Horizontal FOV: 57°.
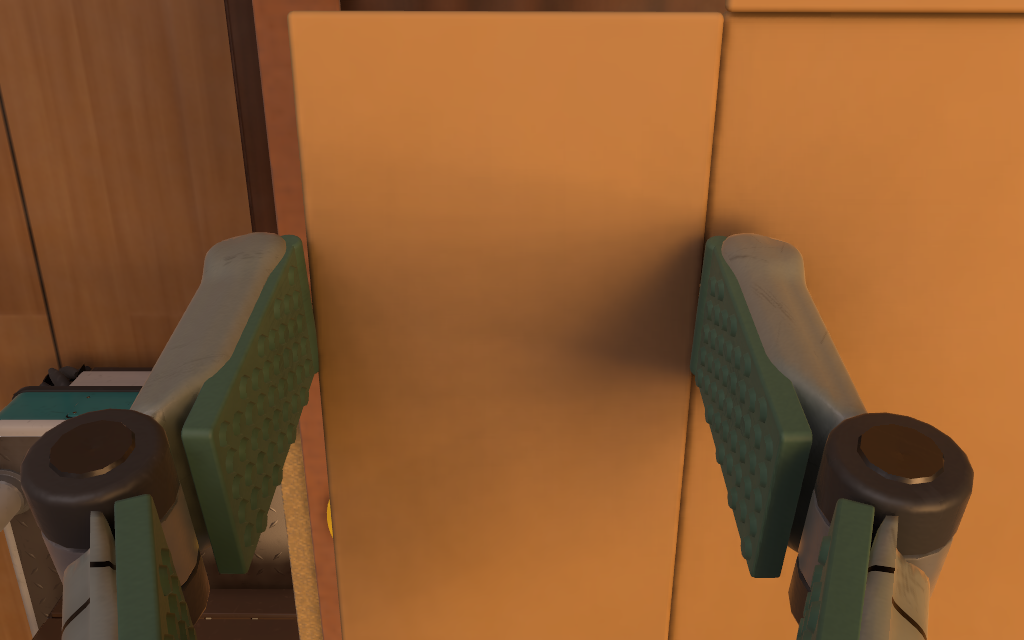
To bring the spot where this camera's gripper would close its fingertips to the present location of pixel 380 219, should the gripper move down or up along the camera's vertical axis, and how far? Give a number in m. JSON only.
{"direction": "up", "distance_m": 0.019}

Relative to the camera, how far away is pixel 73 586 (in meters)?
0.10

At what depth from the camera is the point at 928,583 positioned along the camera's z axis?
0.322 ft

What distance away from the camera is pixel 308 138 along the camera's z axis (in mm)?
135

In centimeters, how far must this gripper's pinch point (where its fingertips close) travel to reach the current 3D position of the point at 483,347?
1.3

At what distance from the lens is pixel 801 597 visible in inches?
4.31

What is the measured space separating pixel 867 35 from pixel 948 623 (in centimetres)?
10.9

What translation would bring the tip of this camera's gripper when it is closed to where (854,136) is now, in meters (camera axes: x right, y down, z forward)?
(0.051, -0.031, 0.001)

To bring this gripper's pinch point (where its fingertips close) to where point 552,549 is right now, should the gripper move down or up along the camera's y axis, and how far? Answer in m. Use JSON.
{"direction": "down", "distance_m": 0.036}

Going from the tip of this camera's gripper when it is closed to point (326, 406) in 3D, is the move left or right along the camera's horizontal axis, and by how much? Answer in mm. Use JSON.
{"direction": "left", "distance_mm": 29}

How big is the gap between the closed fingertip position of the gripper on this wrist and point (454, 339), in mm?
14

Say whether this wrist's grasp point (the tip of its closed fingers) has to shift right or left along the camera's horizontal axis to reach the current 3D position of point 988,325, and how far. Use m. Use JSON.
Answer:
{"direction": "right", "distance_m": 0.077}

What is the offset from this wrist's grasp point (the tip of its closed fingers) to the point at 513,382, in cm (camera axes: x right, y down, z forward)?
(0.2, 0.6, 1.5)

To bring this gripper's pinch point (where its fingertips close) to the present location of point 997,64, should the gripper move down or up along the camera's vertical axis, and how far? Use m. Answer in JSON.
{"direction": "up", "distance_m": 0.040}

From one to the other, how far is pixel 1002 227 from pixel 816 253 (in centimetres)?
2.8

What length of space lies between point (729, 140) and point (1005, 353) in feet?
0.19

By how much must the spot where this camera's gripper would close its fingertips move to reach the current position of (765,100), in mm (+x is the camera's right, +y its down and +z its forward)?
(38, -35, -1)

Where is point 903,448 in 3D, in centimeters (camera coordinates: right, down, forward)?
(4.1, 1.4, 9.9)

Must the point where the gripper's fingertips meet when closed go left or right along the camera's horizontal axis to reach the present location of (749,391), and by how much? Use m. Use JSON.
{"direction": "right", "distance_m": 0.030}

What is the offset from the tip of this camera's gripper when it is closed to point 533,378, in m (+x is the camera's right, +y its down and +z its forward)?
(0.005, 0.006, 0.015)
